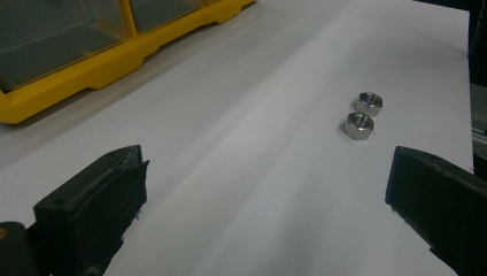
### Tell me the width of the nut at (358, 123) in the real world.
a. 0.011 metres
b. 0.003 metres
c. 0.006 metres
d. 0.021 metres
d.

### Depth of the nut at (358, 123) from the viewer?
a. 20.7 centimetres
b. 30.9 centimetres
a.

